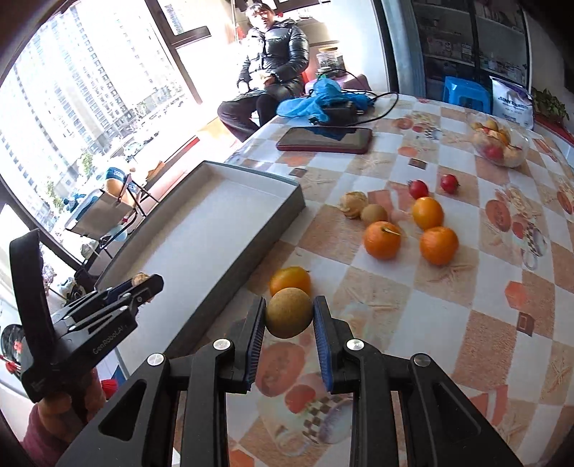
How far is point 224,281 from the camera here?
199 millimetres

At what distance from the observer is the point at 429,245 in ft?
0.54

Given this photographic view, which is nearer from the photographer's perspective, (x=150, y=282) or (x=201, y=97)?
(x=150, y=282)

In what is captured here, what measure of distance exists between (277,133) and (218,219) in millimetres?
235

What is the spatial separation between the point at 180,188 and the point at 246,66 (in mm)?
1419

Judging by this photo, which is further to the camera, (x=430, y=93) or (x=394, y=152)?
(x=430, y=93)

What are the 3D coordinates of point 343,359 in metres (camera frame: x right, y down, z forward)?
(0.020, 0.042, 0.072)

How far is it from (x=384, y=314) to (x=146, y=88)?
229.1 centimetres

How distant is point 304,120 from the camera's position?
41.4cm

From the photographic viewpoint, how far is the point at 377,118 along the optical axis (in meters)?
0.35

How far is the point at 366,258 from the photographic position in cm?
20.2

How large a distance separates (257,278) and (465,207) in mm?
253

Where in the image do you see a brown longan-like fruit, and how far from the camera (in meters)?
[289,318], 0.104 meters

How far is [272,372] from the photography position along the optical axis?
165 mm

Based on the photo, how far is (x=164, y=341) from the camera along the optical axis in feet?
0.67

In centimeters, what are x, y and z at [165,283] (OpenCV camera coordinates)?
(-16.0, 4.9, 25.1)

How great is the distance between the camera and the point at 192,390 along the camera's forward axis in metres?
0.05
